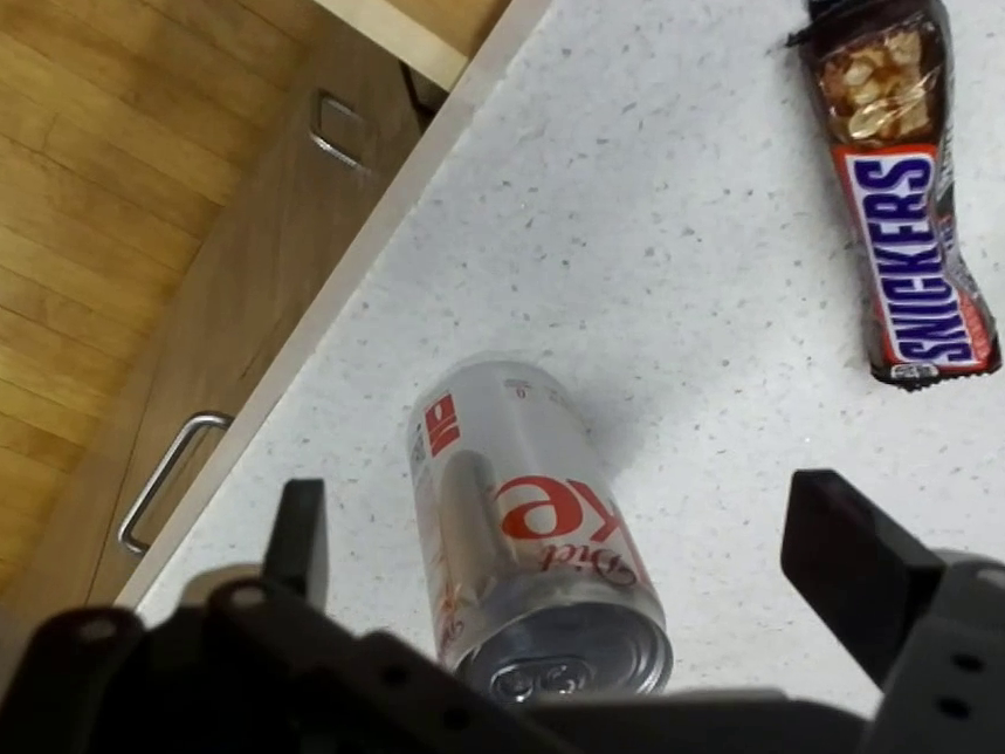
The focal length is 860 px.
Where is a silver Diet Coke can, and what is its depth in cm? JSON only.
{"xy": [546, 610], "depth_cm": 19.2}
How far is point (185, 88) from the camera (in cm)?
102.6
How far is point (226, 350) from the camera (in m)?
0.606
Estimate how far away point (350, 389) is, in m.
0.272
